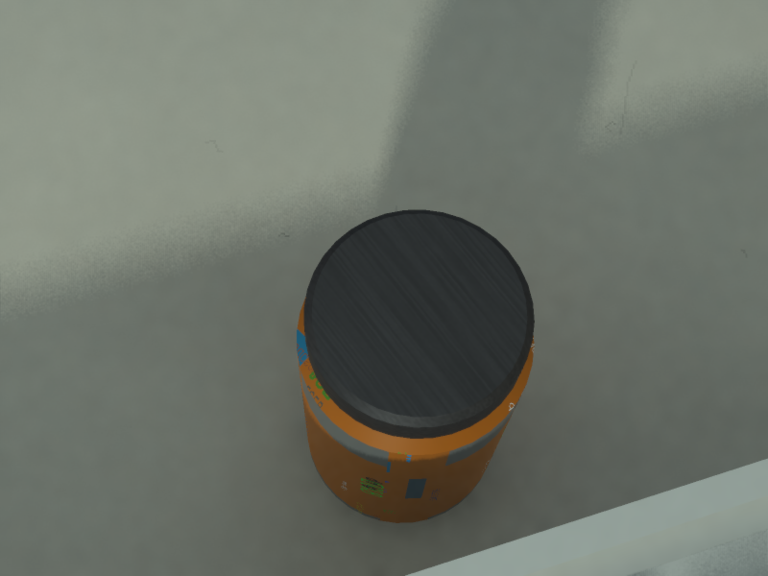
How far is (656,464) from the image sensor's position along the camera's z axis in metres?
0.414

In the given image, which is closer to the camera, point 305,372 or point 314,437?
point 305,372

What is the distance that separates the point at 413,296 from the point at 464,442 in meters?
0.039

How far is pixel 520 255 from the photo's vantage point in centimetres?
43.9

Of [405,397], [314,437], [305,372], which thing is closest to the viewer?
[405,397]

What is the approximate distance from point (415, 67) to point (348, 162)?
4.7 centimetres

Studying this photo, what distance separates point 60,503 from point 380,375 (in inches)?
6.20

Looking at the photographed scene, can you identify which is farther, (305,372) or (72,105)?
(72,105)

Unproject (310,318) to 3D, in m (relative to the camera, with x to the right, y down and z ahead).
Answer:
(-0.018, 0.007, 0.301)

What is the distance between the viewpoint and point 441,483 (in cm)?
34.8

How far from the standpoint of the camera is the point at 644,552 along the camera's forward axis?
33.0 centimetres

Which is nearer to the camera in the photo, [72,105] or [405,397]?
[405,397]

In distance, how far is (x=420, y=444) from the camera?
309mm

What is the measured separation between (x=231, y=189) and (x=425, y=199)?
69 mm

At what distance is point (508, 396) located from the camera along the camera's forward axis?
314mm

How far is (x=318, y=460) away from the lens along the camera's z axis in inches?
15.08

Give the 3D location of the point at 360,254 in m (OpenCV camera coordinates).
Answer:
(-0.006, -0.008, 0.307)

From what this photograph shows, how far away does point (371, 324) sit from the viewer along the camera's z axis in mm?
301

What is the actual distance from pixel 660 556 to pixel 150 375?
176 millimetres

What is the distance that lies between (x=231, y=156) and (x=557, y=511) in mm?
169

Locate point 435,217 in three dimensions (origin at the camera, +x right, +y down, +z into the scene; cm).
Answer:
(1.3, -1.8, 31.1)

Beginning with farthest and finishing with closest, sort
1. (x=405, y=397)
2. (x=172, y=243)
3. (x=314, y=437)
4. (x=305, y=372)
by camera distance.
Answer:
1. (x=172, y=243)
2. (x=314, y=437)
3. (x=305, y=372)
4. (x=405, y=397)

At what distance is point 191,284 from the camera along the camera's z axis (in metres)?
0.432
